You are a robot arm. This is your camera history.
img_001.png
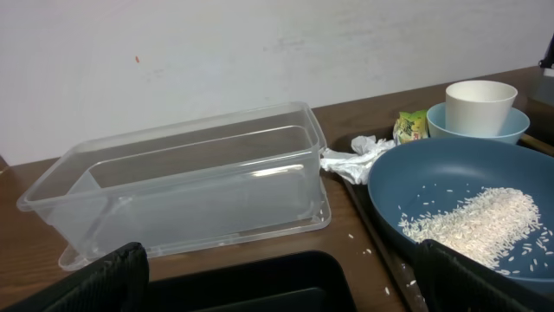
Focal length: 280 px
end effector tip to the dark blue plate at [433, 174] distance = 12.5 inches
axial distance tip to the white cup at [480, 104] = 10.0 inches
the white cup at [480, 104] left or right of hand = right
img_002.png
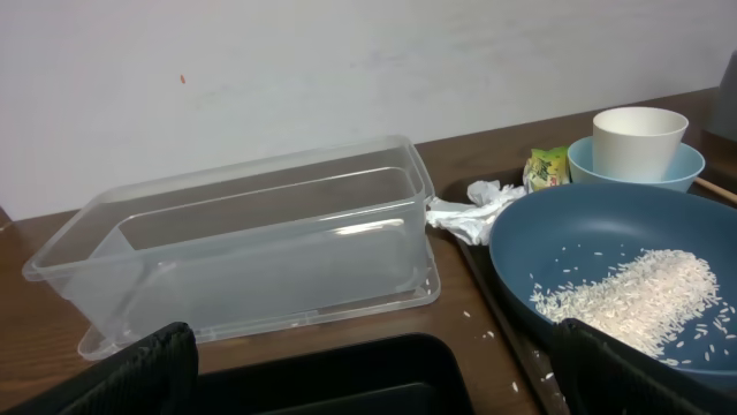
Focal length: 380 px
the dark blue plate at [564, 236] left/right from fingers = right: 7.1 inches
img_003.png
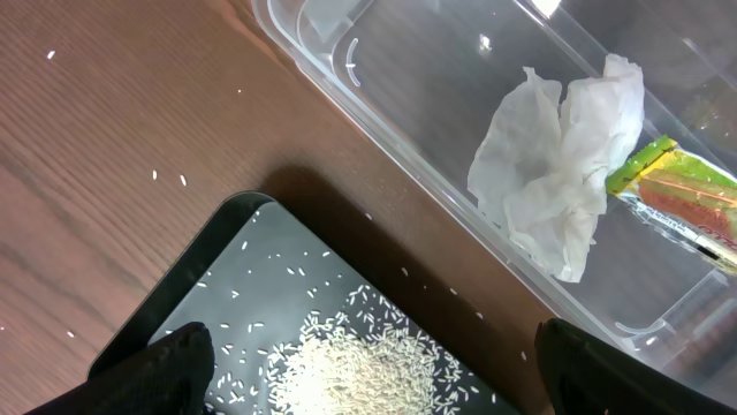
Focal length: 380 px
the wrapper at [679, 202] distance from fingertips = 9.2 inches
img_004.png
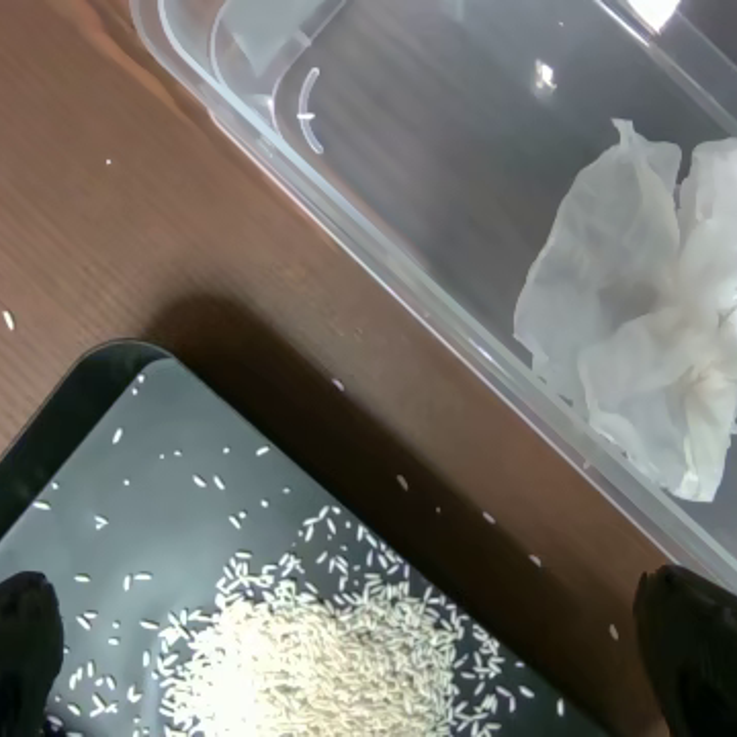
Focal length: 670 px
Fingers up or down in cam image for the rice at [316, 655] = down
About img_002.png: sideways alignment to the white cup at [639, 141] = right: 9.7 inches
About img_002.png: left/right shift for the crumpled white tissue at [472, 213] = right: 3.9 inches
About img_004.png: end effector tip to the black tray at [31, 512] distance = 8.7 inches
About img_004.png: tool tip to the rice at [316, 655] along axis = 4.8 inches
